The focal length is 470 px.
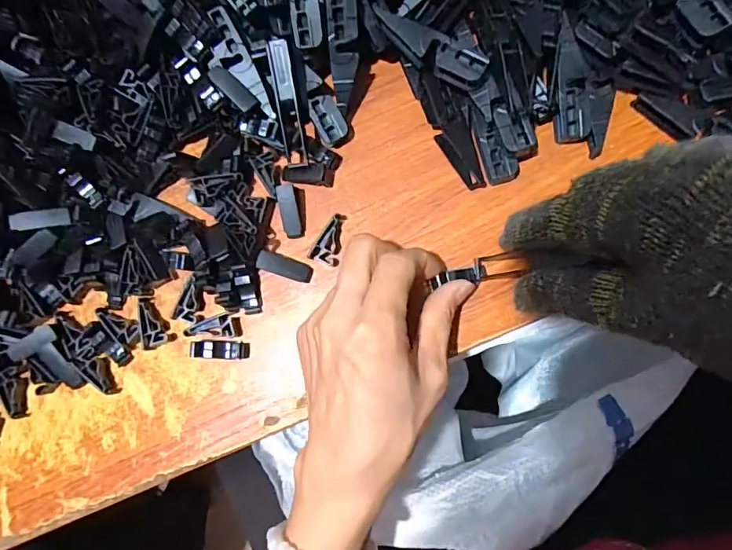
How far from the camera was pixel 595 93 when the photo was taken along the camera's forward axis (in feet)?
0.842

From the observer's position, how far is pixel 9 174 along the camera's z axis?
26.5cm

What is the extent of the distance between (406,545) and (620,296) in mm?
205

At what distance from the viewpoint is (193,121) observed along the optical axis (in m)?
0.274

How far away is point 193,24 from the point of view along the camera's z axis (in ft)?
0.814

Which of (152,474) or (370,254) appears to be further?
(152,474)

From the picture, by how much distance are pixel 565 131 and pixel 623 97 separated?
44 millimetres

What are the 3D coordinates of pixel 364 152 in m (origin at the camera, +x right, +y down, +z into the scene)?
(-0.001, -0.074, 0.281)

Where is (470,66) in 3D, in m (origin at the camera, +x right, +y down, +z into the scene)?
(0.054, -0.108, 0.244)

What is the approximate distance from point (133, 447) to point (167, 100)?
0.199 meters

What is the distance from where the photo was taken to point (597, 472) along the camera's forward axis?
28.7 cm

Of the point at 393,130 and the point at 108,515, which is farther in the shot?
the point at 108,515

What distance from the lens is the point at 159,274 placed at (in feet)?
0.904

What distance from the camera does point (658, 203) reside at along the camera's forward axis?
159 millimetres

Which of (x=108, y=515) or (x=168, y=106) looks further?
(x=108, y=515)

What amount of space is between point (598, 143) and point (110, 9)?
10.96 inches

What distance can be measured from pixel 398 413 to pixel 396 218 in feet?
0.377

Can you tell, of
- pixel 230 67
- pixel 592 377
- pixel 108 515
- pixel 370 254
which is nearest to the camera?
pixel 370 254

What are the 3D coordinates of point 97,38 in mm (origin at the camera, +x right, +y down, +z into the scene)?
(-148, -131, 259)

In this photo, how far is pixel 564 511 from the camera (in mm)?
282

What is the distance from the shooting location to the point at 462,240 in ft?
0.874

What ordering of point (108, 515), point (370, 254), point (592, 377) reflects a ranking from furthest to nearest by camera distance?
1. point (108, 515)
2. point (592, 377)
3. point (370, 254)

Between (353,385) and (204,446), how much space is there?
0.378 ft
